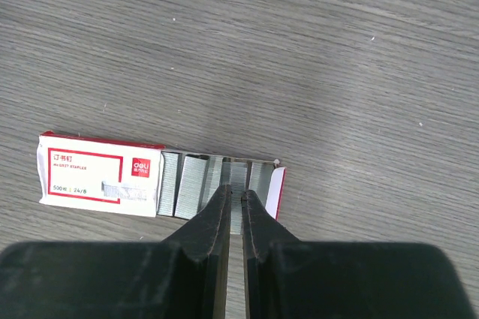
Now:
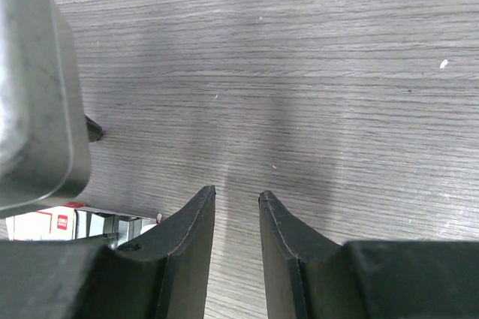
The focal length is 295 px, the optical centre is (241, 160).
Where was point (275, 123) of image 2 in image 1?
[431, 80]
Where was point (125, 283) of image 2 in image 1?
on the gripper
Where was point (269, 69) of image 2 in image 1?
[437, 22]
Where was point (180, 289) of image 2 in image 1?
on the gripper
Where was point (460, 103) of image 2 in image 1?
out of view
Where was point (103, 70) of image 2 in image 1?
out of view
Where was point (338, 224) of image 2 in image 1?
[468, 183]
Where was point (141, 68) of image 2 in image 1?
out of view
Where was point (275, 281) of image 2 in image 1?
on the gripper
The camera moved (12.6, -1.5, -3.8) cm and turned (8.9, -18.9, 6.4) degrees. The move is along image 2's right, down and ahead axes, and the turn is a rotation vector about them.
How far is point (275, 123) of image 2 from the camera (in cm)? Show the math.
Same point in image 1: (431, 80)
Lens distortion: small
Without the rotation = (431, 80) rotated by (-8.9, 18.9, -6.4) degrees = (587, 77)
Disparity in x = 587 − 275 = 312 px
Pixels from centre = 587 − 241 = 346 px
Depth = (focal length × move right − pixels from centre × move ahead) / disparity = (295 × 12.6 − 346 × (-3.8)) / 312 = (3717 − (-1314.8)) / 312 = 5031.8 / 312 = 16.1 cm
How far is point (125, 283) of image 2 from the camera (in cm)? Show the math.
Same point in image 1: it moves with the camera, so can't triangulate
Estimated depth ≈ 4.5 cm
